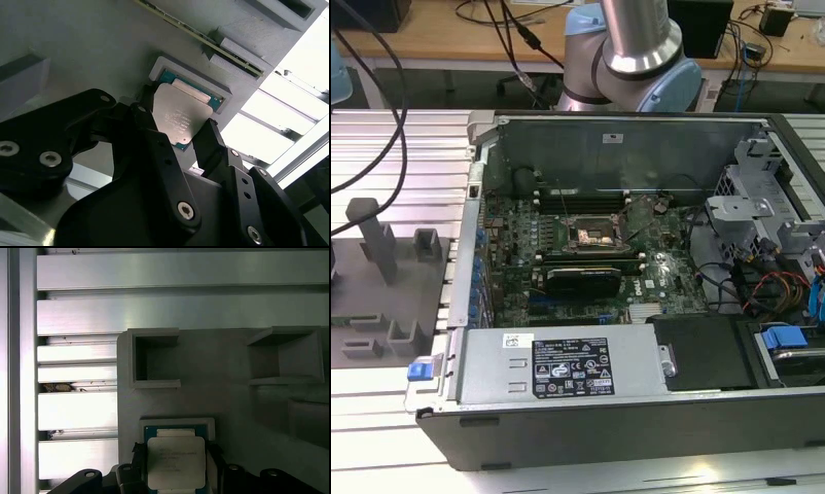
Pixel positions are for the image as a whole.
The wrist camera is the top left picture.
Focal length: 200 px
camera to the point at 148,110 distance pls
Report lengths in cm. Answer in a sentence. That's 11.3 cm.
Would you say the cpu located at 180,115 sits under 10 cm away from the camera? No
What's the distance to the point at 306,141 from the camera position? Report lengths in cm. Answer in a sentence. Its depth is about 18.0 cm.
